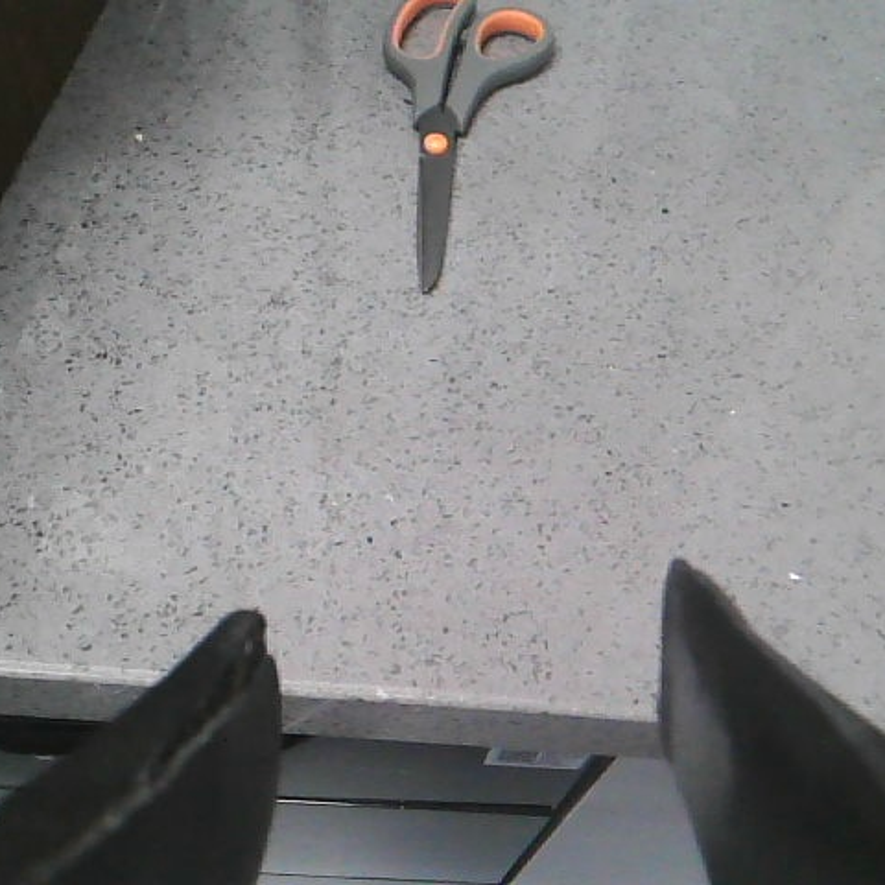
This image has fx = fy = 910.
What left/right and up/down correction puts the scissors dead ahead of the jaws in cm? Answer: left by 0.9 cm, up by 7.0 cm
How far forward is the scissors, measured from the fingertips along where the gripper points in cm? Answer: about 34.9 cm
